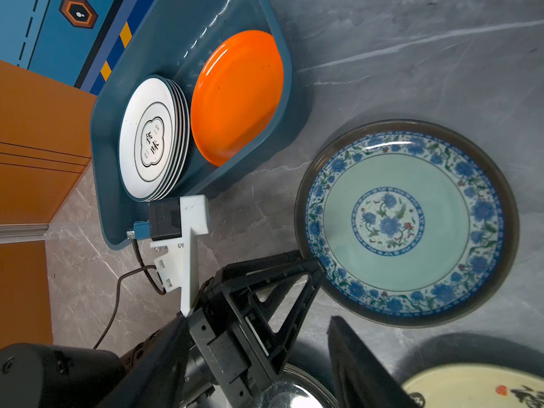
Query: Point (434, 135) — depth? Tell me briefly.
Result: The depth is 17.8 centimeters.
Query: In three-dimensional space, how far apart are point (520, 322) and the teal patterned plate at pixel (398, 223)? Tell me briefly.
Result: Straight line: 9.0 centimeters.
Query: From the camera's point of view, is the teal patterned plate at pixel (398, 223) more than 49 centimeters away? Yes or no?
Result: No.
